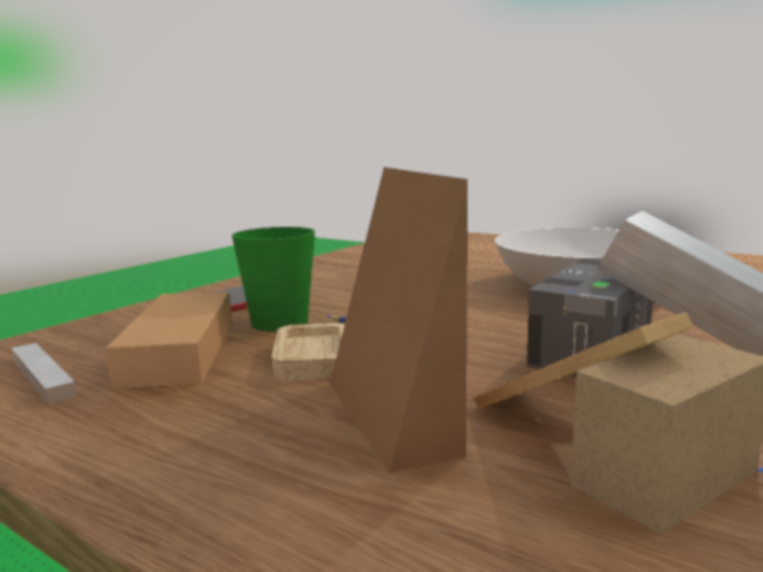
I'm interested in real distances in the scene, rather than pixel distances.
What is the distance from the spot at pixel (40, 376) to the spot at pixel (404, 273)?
29.5 cm
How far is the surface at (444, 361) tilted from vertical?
0°
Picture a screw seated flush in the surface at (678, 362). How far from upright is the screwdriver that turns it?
0°
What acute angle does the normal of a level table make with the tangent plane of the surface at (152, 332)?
90°
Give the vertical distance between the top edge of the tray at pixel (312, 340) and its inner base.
0.9 cm
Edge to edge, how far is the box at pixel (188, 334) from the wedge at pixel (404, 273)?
9.8 cm
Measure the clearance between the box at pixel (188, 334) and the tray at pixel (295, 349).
5.2 cm
